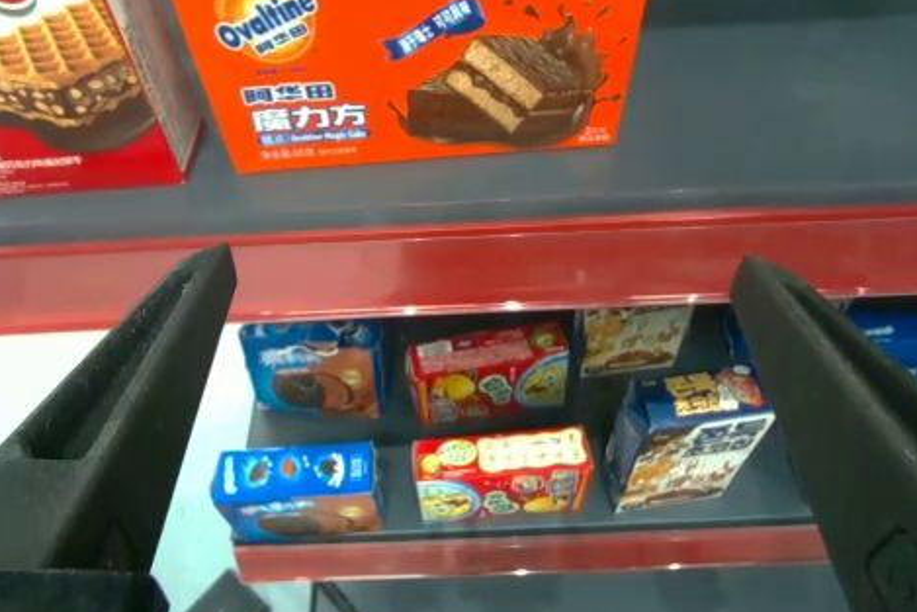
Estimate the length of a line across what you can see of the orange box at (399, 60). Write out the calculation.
True size ≈ 16.4 cm
Endpoints: (194, 60), (632, 60)
Size in the image = 632 − 194 = 438 px
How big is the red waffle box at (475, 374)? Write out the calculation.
True size ≈ 13.9 cm
Endpoints: (411, 384), (565, 362)
Size in the image = √((565 − 411)² + (384 − 362)²) = 156 px
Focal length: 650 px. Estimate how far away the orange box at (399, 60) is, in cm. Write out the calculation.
Depth = focal length × true size ÷ size in the image = 650 × 16.4 ÷ 438 = 24.3 cm
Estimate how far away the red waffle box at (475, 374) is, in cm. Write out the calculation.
Depth = focal length × true size ÷ size in the image = 650 × 13.9 ÷ 156 = 57.9 cm
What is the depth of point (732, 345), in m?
0.643
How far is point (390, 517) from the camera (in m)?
0.573
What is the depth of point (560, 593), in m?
0.901
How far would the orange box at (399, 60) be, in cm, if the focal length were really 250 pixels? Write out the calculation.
Depth = focal length × true size ÷ size in the image = 250 × 16.4 ÷ 438 = 9.4 cm
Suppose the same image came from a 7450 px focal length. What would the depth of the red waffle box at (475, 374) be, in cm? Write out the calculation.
Depth = focal length × true size ÷ size in the image = 7450 × 13.9 ÷ 156 = 663.8 cm
